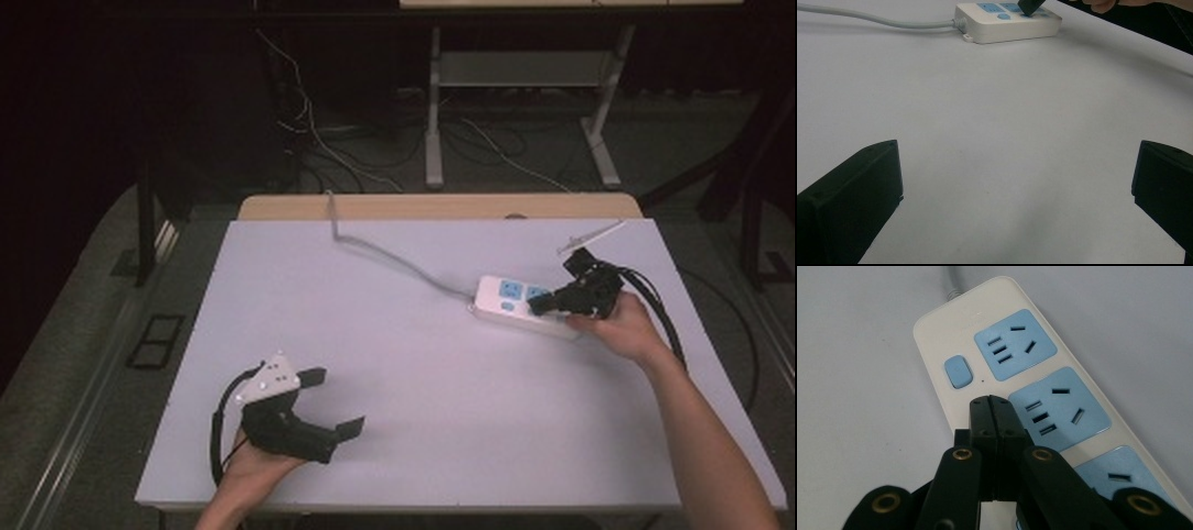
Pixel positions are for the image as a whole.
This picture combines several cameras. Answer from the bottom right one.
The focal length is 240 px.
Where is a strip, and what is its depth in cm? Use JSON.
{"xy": [962, 315], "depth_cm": 14.1}
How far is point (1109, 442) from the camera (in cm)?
9.8
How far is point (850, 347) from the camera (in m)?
0.197
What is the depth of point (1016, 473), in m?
0.076
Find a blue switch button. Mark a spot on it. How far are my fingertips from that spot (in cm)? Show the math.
Where the fingertips would meet: at (982, 411), depth ≈ 11.2 cm
Blue switch button: at (959, 370), depth ≈ 12.6 cm
Forward = object depth - fingertip depth = 12.6 - 11.2 = 1.4 cm
Right of the fingertips ≈ -1.1 cm
Down from the fingertips ≈ -2.1 cm
Total distance = sqrt(forward^2 + right^2 + down^2) = sqrt(1.4^2 + (-1.1)^2 + (-2.1)^2) = 2.8 cm
